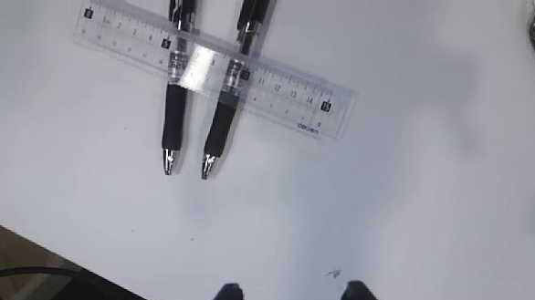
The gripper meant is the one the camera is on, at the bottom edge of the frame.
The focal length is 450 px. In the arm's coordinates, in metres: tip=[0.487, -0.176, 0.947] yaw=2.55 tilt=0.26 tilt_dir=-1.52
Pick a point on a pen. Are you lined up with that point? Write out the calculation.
Pen: at (252, 26)
Going straight down, the gripper lands at: (324, 187)
Error right in the picture ~ -0.044 m
Error up in the picture ~ 0.092 m
Picture right, in the arm's axes = (cos(yaw), sin(yaw)) = (cos(2.55), sin(2.55)) = (-0.830, 0.558)
Picture up, in the arm's axes = (-sin(yaw), cos(yaw)) = (-0.558, -0.830)
Move = error right * picture right + error up * picture up = -0.044 * (-0.830, 0.558) + 0.092 * (-0.558, -0.830) = (-0.015, -0.101) m
New position = tip + move = (0.487, -0.176) + (-0.015, -0.101) = (0.472, -0.277) m
Length of the move = sqrt((-0.015)**2 + (-0.101)**2) = 0.102 m
Lined up (within 0.02 m)? 0.102 >= 0.02, so no
